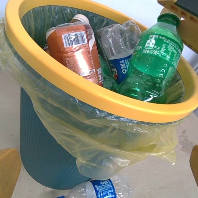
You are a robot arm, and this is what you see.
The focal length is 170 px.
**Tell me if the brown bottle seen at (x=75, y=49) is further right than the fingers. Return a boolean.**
False

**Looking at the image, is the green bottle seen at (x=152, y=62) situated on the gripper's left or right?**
Right

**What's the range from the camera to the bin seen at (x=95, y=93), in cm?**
Around 13.6 centimetres

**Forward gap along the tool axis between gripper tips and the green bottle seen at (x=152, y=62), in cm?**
Around 13.1 centimetres

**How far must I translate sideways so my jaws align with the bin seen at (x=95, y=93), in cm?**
Left by 0.7 centimetres

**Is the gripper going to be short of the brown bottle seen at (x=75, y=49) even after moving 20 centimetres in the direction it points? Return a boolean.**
False

